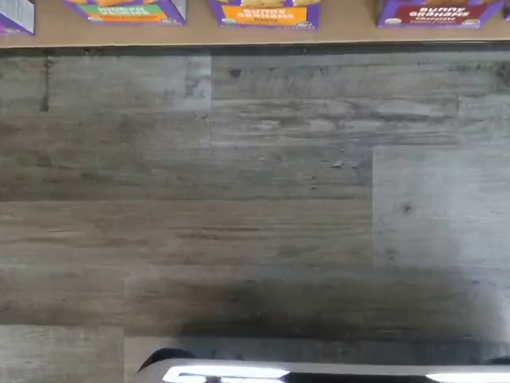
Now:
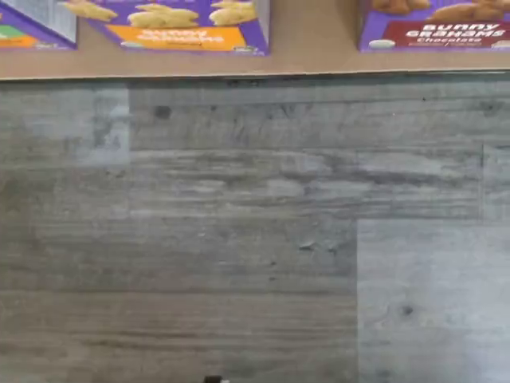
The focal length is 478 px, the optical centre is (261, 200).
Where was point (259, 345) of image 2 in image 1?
[303, 235]
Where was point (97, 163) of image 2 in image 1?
[188, 109]
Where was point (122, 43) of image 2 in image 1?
[222, 19]
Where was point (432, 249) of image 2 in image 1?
[423, 166]
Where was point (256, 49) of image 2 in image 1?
[310, 24]
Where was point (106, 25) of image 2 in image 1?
[222, 5]
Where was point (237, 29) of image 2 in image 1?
[305, 8]
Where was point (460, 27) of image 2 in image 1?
[442, 9]
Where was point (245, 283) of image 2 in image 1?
[293, 192]
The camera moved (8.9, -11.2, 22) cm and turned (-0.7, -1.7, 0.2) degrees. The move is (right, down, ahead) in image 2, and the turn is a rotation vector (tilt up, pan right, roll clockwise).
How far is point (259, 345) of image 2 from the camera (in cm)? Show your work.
In image 1: (303, 235)
Lens distortion: small
Corrected for the turn = (303, 235) rotated by (0.7, 1.7, -0.2) degrees = (317, 229)
Disparity in y = 229 - 345 = -116 px
Pixels from centre = 229 - 200 = 29 px
Depth = (focal length · move down - pixels from centre · move ahead) / disparity = (478 · (-11.2) - 29 · 22) / (-116) = (-5353.6 - 638) / (-116) = -5991.6 / (-116) = 51.7 cm
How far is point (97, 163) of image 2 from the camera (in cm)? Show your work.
In image 1: (188, 109)
Lens distortion: small
Corrected for the turn = (188, 109) rotated by (0.7, 1.7, -0.2) degrees = (202, 104)
Disparity in x = 202 - 97 = 105 px
Pixels from centre = 202 - 261 = -59 px
Depth = (focal length · move right - pixels from centre · move ahead) / disparity = (478 · 8.9 - (-59) · 22) / 105 = (4254.2 - (-1298)) / 105 = 5552.2 / 105 = 52.9 cm
